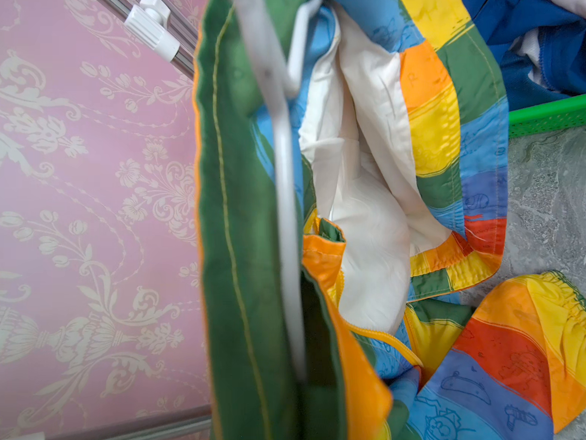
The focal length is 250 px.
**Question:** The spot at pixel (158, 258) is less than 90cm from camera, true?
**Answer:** yes

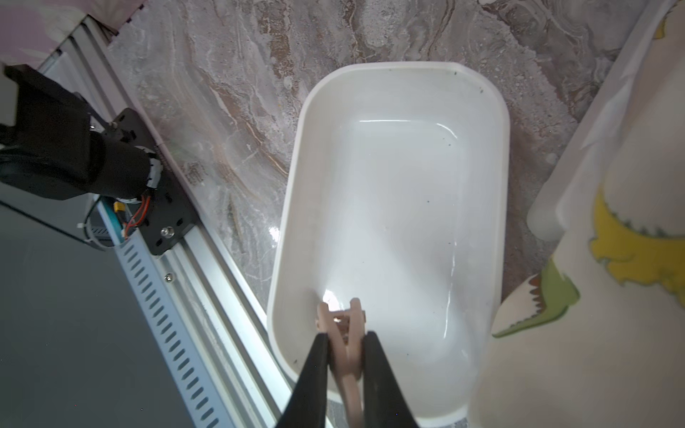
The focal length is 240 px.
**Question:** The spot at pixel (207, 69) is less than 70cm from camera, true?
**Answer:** yes

